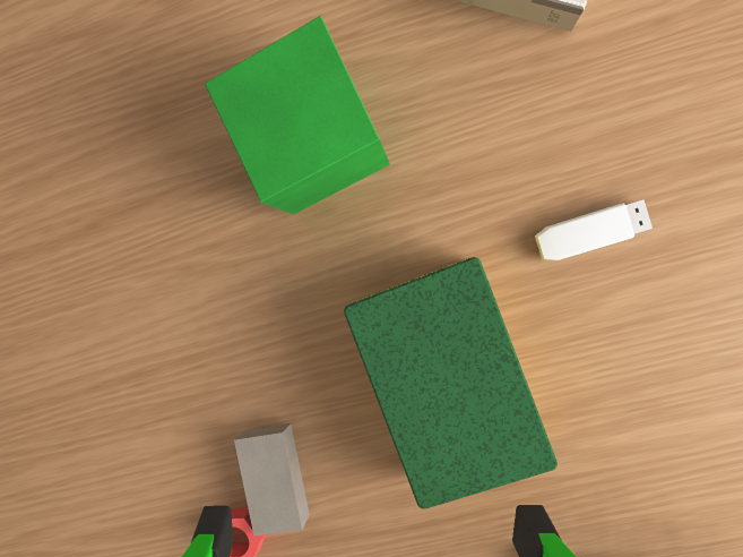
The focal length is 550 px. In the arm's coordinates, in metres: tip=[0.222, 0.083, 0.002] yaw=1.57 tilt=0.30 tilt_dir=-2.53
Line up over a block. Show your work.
Block: pixel (271, 479)
Going straight down, the gripper lands at: (396, 426)
Offset right in the image ≈ -0.065 m
Offset up in the image ≈ -0.038 m
Image right, in the arm's axes = (cos(yaw), sin(yaw)) = (cos(1.57), sin(1.57)) = (0.001, 1.000)
Image up, in the arm's axes = (-sin(yaw), cos(yaw)) = (-1.000, 0.001)
Move = offset right × image right + offset up × image up = -0.065 × (0.001, 1.000) + (-0.038) × (-1.000, 0.001) = (0.038, -0.065) m
New position = tip + move = (0.222, 0.083) + (0.038, -0.065) = (0.260, 0.018) m
Distance to move = √(0.038² + (-0.065)²) = 0.075 m
Lined up to begin with (within 0.02 m)? 0.075 ≥ 0.02, so no
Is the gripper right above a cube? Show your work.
Cube: pixel (297, 120)
Going straight down, the gripper lands at: (396, 426)
Offset right in the image ≈ -0.041 m
Offset up in the image ≈ 0.132 m
Image right, in the arm's axes = (cos(yaw), sin(yaw)) = (cos(1.57), sin(1.57)) = (0.001, 1.000)
Image up, in the arm's axes = (-sin(yaw), cos(yaw)) = (-1.000, 0.001)
Move = offset right × image right + offset up × image up = -0.041 × (0.001, 1.000) + 0.132 × (-1.000, 0.001) = (-0.132, -0.041) m
New position = tip + move = (0.222, 0.083) + (-0.132, -0.041) = (0.090, 0.042) m
Distance to move = √((-0.132)² + (-0.041)²) = 0.138 m
Lined up (within 0.02 m)? 0.138 ≥ 0.02, so no
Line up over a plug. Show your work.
Plug: pixel (593, 230)
Going straight down, the gripper lands at: (396, 426)
Offset right in the image ≈ 0.089 m
Offset up in the image ≈ 0.089 m
Image right, in the arm's axes = (cos(yaw), sin(yaw)) = (cos(1.57), sin(1.57)) = (0.001, 1.000)
Image up, in the arm's axes = (-sin(yaw), cos(yaw)) = (-1.000, 0.001)
Move = offset right × image right + offset up × image up = 0.089 × (0.001, 1.000) + 0.089 × (-1.000, 0.001) = (-0.089, 0.089) m
New position = tip + move = (0.222, 0.083) + (-0.089, 0.089) = (0.133, 0.172) m
Distance to move = √((-0.089)² + 0.089²) = 0.126 m
Lined up to begin with (within 0.02 m)? 0.126 ≥ 0.02, so no
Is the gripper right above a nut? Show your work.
Nut: pixel (244, 550)
Going straight down, the gripper lands at: (396, 426)
Offset right in the image ≈ -0.084 m
Offset up in the image ≈ -0.083 m
Image right, in the arm's axes = (cos(yaw), sin(yaw)) = (cos(1.57), sin(1.57)) = (0.001, 1.000)
Image up, in the arm's axes = (-sin(yaw), cos(yaw)) = (-1.000, 0.001)
Move = offset right × image right + offset up × image up = -0.084 × (0.001, 1.000) + (-0.083) × (-1.000, 0.001) = (0.083, -0.084) m
New position = tip + move = (0.222, 0.083) + (0.083, -0.084) = (0.305, -0.001) m
Distance to move = √(0.083² + (-0.084)²) = 0.118 m
Lined up (within 0.02 m)? 0.118 ≥ 0.02, so no
